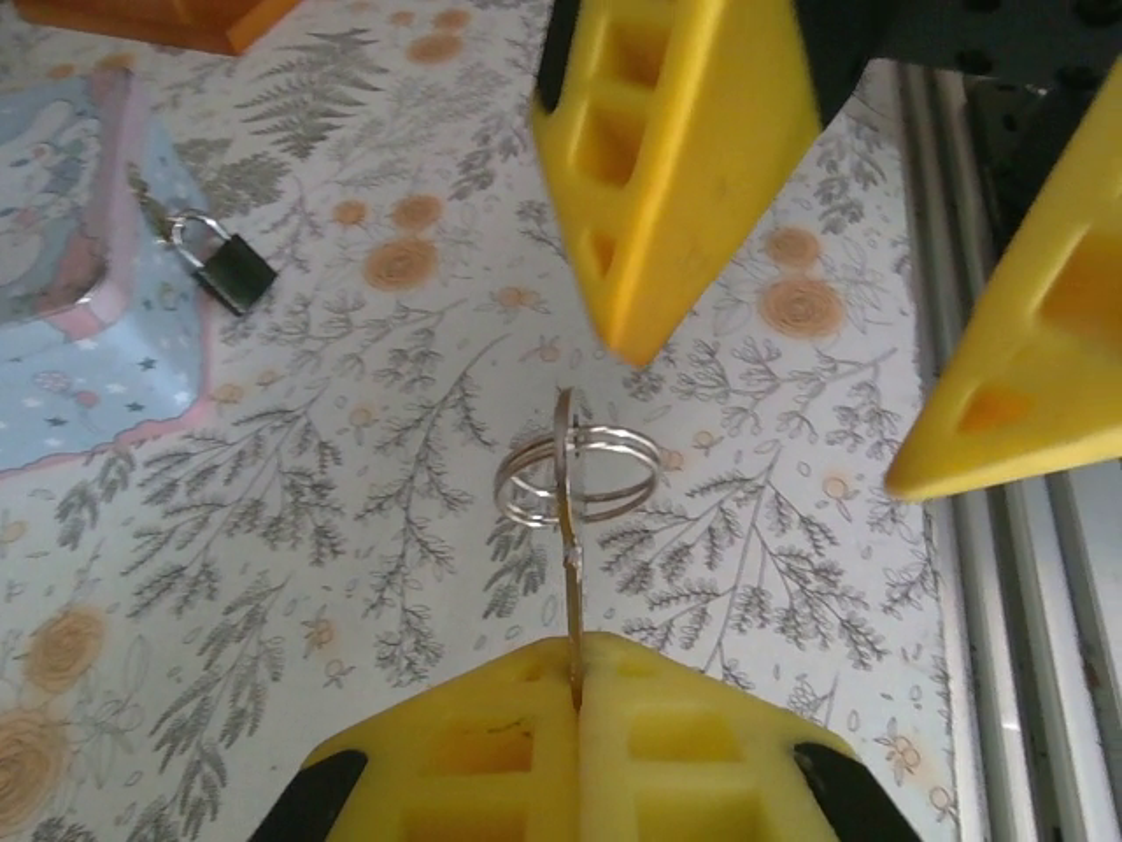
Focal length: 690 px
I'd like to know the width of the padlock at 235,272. Around 3.0 cm
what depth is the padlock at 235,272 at Around 33.4 cm
